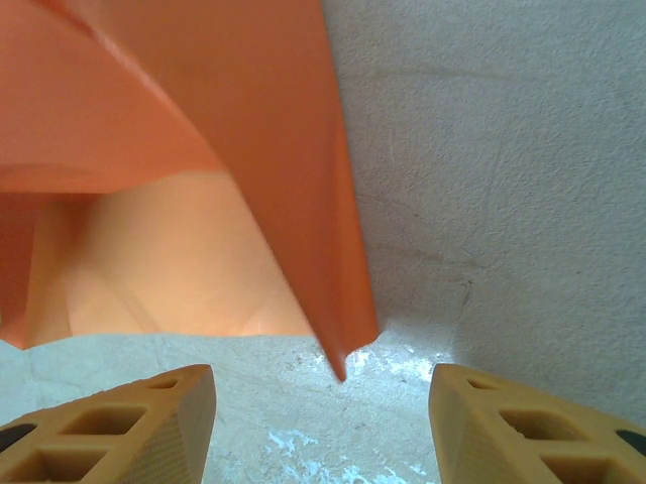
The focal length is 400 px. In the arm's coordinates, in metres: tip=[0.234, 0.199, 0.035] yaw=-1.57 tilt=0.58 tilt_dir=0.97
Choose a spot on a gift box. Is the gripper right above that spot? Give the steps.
Gift box: at (173, 253)
Going straight down, the gripper lands at: (359, 350)
Error right in the picture ≈ -0.074 m
Error up in the picture ≈ 0.022 m
Picture right, in the arm's axes = (cos(yaw), sin(yaw)) = (cos(-1.57), sin(-1.57)) = (0.001, -1.000)
Picture up, in the arm's axes = (-sin(yaw), cos(yaw)) = (1.000, 0.001)
Move = error right * picture right + error up * picture up = -0.074 * (0.001, -1.000) + 0.022 * (1.000, 0.001) = (0.022, 0.074) m
Goal = tip + move = (0.234, 0.199) + (0.022, 0.074) = (0.256, 0.273) m
Length of the move = sqrt(0.022^2 + 0.074^2) = 0.077 m
Lined up (within 0.02 m)? 0.077 >= 0.02, so no
